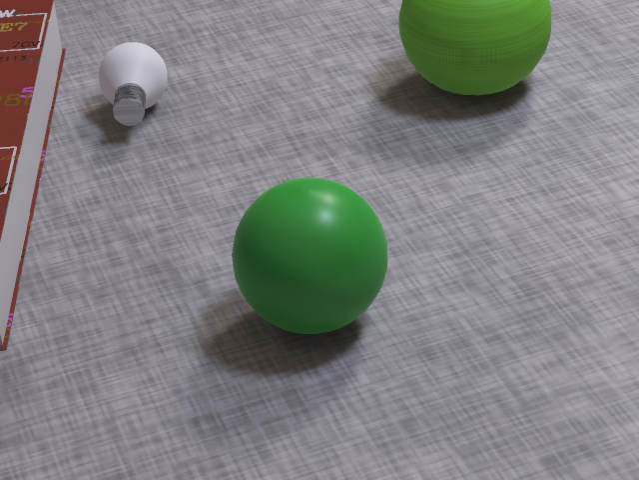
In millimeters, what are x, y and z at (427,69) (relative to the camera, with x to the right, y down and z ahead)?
(47, -74, 731)

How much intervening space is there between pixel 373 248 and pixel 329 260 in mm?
19

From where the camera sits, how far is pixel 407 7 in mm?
729

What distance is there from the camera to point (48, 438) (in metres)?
0.578

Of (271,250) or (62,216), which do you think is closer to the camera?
(271,250)

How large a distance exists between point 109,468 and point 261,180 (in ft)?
0.591

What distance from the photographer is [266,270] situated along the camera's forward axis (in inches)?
23.02

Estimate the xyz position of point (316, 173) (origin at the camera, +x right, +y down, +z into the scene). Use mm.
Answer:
(-1, -28, 706)

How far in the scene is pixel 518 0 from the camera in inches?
28.11

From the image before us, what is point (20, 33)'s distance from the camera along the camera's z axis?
757 mm

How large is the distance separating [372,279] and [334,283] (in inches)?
0.66

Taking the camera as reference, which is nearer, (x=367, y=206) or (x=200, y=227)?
(x=367, y=206)

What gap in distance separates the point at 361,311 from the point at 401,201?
95 mm

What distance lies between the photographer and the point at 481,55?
71.5 centimetres

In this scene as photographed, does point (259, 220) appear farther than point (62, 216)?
No

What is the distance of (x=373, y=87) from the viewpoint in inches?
30.04

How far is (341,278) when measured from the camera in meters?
0.583
